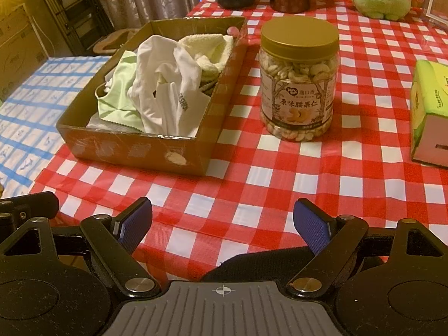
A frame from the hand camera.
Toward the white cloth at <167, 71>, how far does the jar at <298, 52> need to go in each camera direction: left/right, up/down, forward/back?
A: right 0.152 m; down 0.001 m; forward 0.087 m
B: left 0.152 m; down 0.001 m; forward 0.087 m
B
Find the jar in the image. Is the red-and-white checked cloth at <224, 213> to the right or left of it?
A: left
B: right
A
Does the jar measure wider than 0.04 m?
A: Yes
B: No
A
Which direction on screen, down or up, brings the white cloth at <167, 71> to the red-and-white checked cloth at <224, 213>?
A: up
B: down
B
